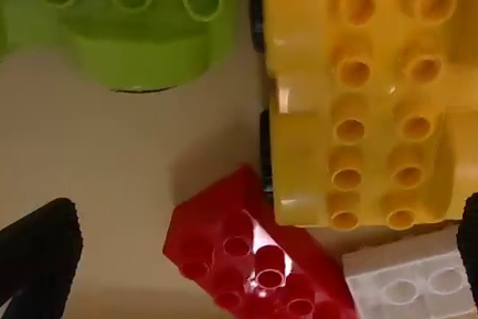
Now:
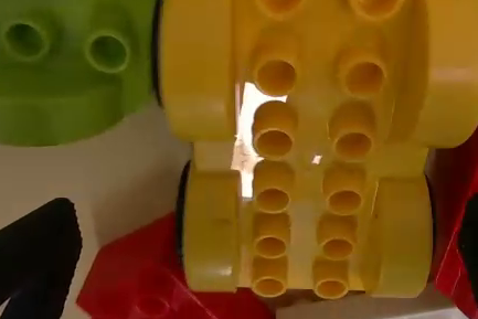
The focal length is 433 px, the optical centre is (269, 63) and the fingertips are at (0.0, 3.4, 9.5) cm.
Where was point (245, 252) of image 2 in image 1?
[324, 186]
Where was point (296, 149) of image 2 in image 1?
[372, 79]
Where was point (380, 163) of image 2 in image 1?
[447, 90]
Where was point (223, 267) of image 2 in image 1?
[308, 198]
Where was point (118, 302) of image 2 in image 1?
[203, 248]
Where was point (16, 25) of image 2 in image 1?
out of view
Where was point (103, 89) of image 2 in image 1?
[194, 39]
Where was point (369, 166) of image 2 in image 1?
[436, 93]
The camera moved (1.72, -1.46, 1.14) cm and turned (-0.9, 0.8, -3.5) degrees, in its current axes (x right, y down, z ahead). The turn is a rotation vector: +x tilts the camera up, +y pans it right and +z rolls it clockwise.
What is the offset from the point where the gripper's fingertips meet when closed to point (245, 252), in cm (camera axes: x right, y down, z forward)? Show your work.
Match in image 1: (324, 186)
Lens distortion: small
Corrected for the turn = (324, 186) rotated by (0.9, -0.8, 3.5) degrees = (310, 181)
Parallax in y = 181 - 252 = -71 px
Pixels from centre = 181 - 63 = 118 px
Depth = (focal length * move down - pixels from centre * move ahead) / parallax = (433 * (-1.46) - 118 * 1.14) / (-71) = (-632.18 - 134.52) / (-71) = -766.7 / (-71) = 10.8 cm
Right of the camera = (x - centre x) * depth / focal length = (245 - 269) * 10.8 / 433 = -0.6 cm
Down from the camera = (y - centre y) * depth / focal length = (252 - 63) * 10.8 / 433 = 4.7 cm
Offset = (right, down, depth) - fingertips = (-0.6, 4.7, 10.8) - (0.0, 3.4, 9.5) = (-0.6, 1.3, 1.3) cm
Between the fingers? maybe
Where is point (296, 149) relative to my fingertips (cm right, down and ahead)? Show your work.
Match in image 1: (372, 79)
Lens distortion: small
Corrected for the turn = (372, 79) rotated by (0.9, -0.8, 3.5) degrees = (365, 78)
Parallax in y = 78 - 149 = -71 px
Pixels from centre = 78 - 63 = 15 px
Depth = (focal length * move down - pixels from centre * move ahead) / parallax = (433 * (-1.46) - 15 * 1.14) / (-71) = (-632.18 - 17.1) / (-71) = -649.28 / (-71) = 9.1 cm
Right of the camera = (x - centre x) * depth / focal length = (296 - 269) * 9.1 / 433 = 0.6 cm
Down from the camera = (y - centre y) * depth / focal length = (149 - 63) * 9.1 / 433 = 1.8 cm
Offset = (right, down, depth) - fingertips = (0.6, 1.8, 9.1) - (0.0, 3.4, 9.5) = (0.6, -1.6, -0.4) cm
Between the fingers? maybe
